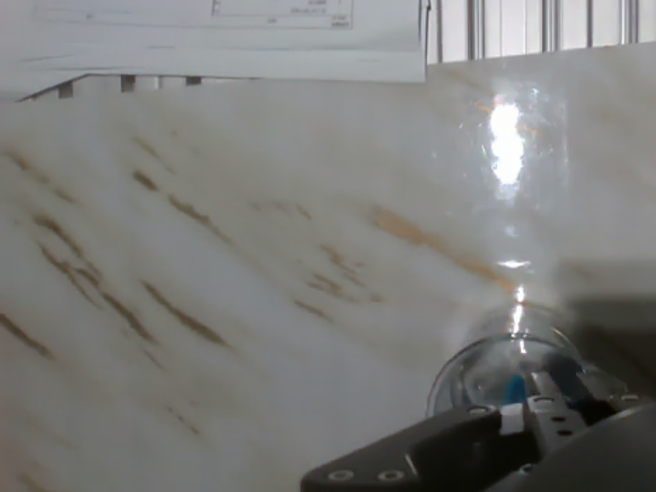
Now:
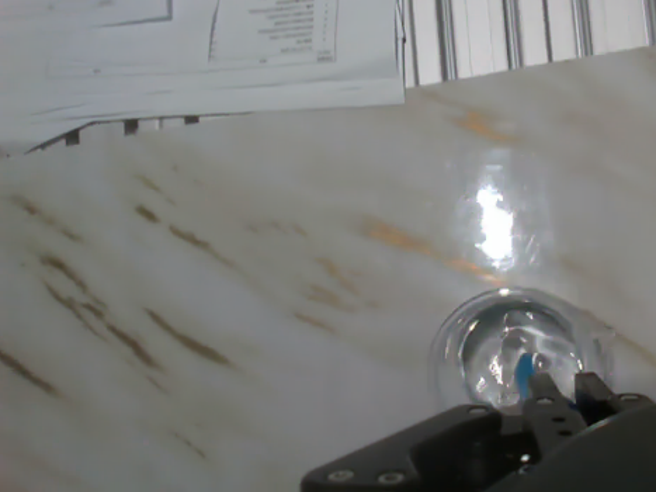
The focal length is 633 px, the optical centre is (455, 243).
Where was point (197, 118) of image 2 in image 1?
[199, 80]
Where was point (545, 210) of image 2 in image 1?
[567, 214]
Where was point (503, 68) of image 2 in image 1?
[536, 48]
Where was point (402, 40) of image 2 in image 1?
[427, 8]
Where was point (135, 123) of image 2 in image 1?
[132, 78]
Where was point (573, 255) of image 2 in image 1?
[592, 265]
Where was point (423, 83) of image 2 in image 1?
[447, 60]
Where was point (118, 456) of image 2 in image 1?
[114, 425]
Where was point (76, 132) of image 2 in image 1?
[70, 84]
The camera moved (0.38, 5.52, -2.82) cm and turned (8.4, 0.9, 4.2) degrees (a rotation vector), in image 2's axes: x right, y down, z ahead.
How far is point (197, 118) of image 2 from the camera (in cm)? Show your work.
Same point in image 1: (199, 80)
Lens distortion: small
Corrected for the turn = (199, 80) rotated by (-8.4, -0.9, -4.2) degrees = (186, 194)
Shift in y = 194 - 118 = 76 px
Pixels from centre = 194 - 243 = -49 px
Depth = (focal length × move down - pixels from centre × move ahead) / shift = (633 × 5.52 - (-49) × (-2.82)) / 76 = (3494.16 - 138.18) / 76 = 3355.98 / 76 = 44.2 cm
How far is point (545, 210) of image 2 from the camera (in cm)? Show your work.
Same point in image 1: (567, 214)
Lens distortion: small
Corrected for the turn = (567, 214) rotated by (-8.4, -0.9, -4.2) degrees = (558, 299)
Shift in y = 299 - 210 = 89 px
Pixels from centre = 299 - 243 = 56 px
Depth = (focal length × move down - pixels from centre × move ahead) / shift = (633 × 5.52 - 56 × (-2.82)) / 89 = (3494.16 - (-157.92)) / 89 = 3652.08 / 89 = 41.0 cm
